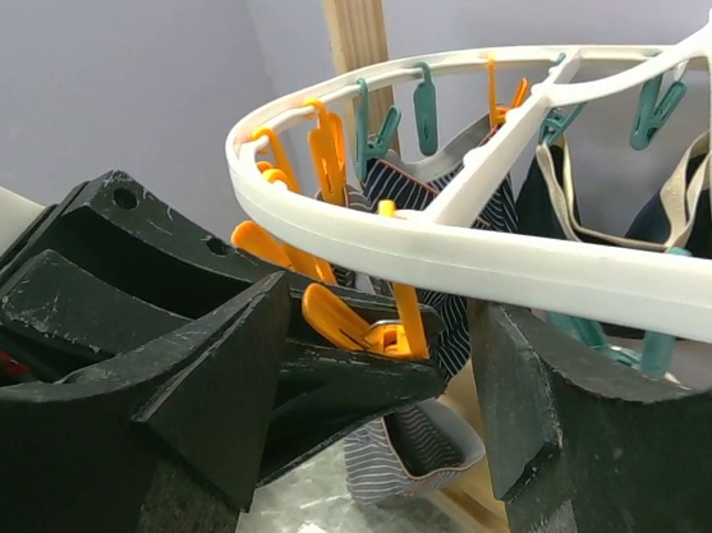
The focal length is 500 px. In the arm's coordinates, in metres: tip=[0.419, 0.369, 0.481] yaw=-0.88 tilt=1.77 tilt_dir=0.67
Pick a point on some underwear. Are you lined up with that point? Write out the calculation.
Underwear: at (403, 463)
Where the gripper would land if it went straight down: (375, 286)
Offset right in the image ≈ -0.021 m (measured parallel to the ground, though from here the point appears right of the landing spot)
Offset up in the image ≈ 0.067 m (measured parallel to the ground, though from here the point appears below the landing spot)
Image right, in the arm's axes = (cos(yaw), sin(yaw)) = (cos(-0.88), sin(-0.88)) = (0.637, -0.771)
Image up, in the arm's axes = (-sin(yaw), cos(yaw)) = (0.771, 0.637)
Move = offset right × image right + offset up × image up = -0.021 × (0.637, -0.771) + 0.067 × (0.771, 0.637) = (0.038, 0.059) m
Goal = tip + move = (0.419, 0.369) + (0.038, 0.059) = (0.457, 0.428) m
Length of the move = √(0.038² + 0.059²) = 0.070 m
Lined up (within 0.02 m)? 0.070 ≥ 0.02, so no
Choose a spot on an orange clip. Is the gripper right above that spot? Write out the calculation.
Orange clip: at (359, 322)
Where the gripper would land if it went straight down: (375, 286)
Offset right in the image ≈ -0.009 m
Offset up in the image ≈ 0.005 m (measured parallel to the ground, though from here the point appears below the landing spot)
Image right, in the arm's axes = (cos(yaw), sin(yaw)) = (cos(-0.88), sin(-0.88)) = (0.637, -0.771)
Image up, in the arm's axes = (-sin(yaw), cos(yaw)) = (0.771, 0.637)
Move = offset right × image right + offset up × image up = -0.009 × (0.637, -0.771) + 0.005 × (0.771, 0.637) = (-0.002, 0.010) m
Goal = tip + move = (0.419, 0.369) + (-0.002, 0.010) = (0.417, 0.379) m
Length of the move = √((-0.002)² + 0.010²) = 0.010 m
Lined up (within 0.02 m)? 0.010 < 0.02, so yes
